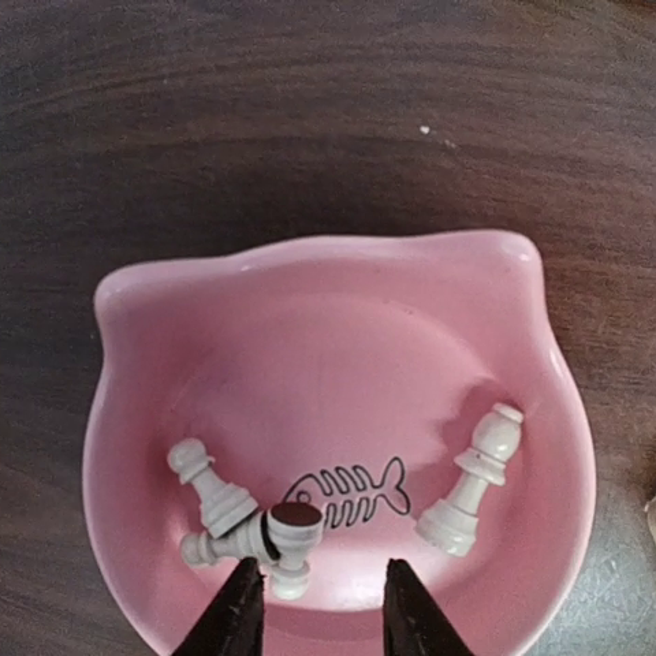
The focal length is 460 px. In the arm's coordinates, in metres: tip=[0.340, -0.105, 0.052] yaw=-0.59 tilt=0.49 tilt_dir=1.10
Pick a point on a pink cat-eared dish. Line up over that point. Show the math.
Pink cat-eared dish: at (330, 361)
Where the gripper would land: (331, 530)
Offset right in the picture ≈ -0.001 m
Offset up in the picture ≈ 0.049 m
Picture right, in the arm's axes = (cos(yaw), sin(yaw)) = (cos(-0.59), sin(-0.59)) = (0.831, -0.556)
Picture up, in the arm's axes = (-sin(yaw), cos(yaw)) = (0.556, 0.831)
Move = offset right × picture right + offset up × picture up = -0.001 × (0.831, -0.556) + 0.049 × (0.556, 0.831) = (0.026, 0.041) m
Target = tip + move = (0.340, -0.105) + (0.026, 0.041) = (0.366, -0.064) m
Distance to move = √(0.026² + 0.041²) = 0.049 m
Lined up before the move (within 0.02 m)? 0.049 ≥ 0.02, so no
